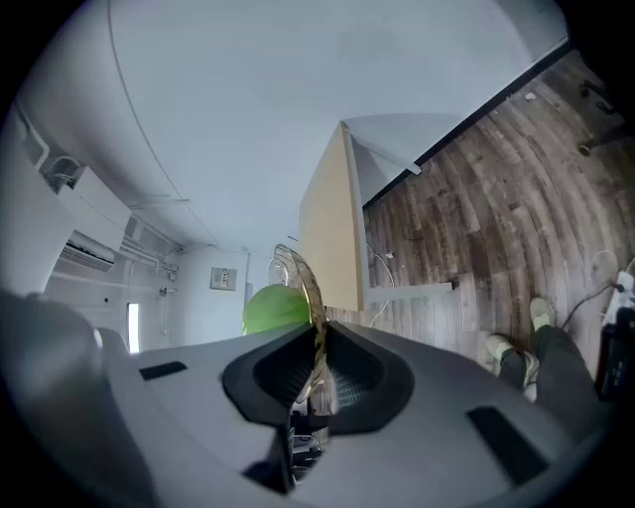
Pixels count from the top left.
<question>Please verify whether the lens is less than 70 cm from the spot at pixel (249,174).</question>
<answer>no</answer>
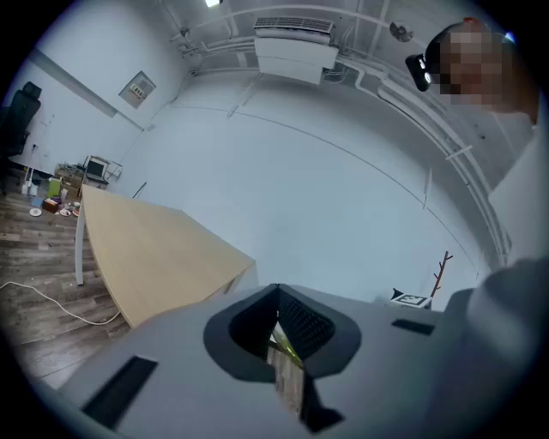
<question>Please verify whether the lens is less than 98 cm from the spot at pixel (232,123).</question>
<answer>no</answer>
